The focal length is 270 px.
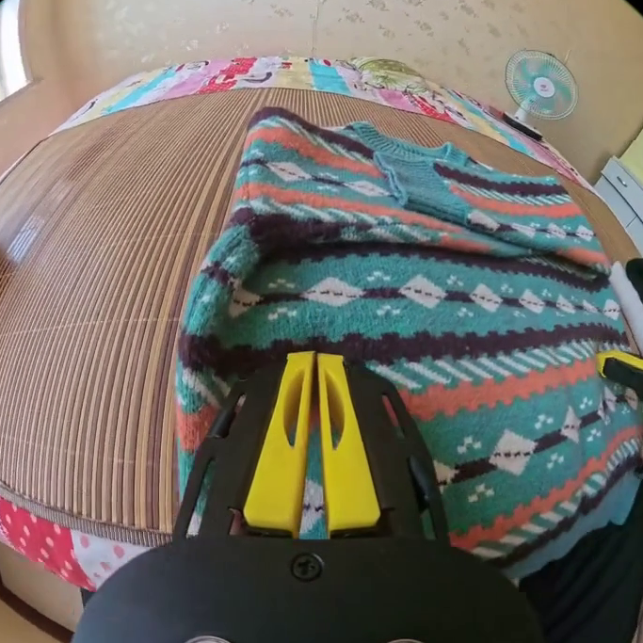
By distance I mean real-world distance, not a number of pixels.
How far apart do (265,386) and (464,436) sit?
0.16 metres

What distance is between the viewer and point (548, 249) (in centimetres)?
29.0

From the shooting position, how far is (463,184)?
0.36 metres

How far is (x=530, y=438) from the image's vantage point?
167 millimetres

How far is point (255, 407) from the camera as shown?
0.292 feet

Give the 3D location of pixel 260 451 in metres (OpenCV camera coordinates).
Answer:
(-0.019, 0.039, 0.073)

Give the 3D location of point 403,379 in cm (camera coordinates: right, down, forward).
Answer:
(6.0, 4.1, 18.5)

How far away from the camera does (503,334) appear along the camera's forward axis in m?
0.22

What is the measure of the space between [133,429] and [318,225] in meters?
0.23

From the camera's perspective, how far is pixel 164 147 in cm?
39.0

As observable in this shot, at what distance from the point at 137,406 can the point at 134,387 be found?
0.02 metres

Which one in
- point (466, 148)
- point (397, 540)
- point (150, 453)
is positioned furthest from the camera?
point (466, 148)

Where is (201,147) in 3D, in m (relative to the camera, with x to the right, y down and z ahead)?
(-0.200, -0.305, 0.383)

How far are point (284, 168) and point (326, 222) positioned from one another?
9.8 cm

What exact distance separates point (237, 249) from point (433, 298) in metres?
0.17

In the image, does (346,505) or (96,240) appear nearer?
(346,505)

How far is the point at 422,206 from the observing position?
0.28 m

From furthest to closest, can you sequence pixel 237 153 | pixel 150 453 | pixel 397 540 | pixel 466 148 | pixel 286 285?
pixel 466 148 > pixel 237 153 > pixel 286 285 > pixel 150 453 > pixel 397 540

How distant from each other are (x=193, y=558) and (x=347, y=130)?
52.0 centimetres

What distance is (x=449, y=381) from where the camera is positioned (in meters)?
0.19

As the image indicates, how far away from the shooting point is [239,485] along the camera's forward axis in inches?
2.43

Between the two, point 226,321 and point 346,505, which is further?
point 226,321

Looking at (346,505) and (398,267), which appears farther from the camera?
(398,267)
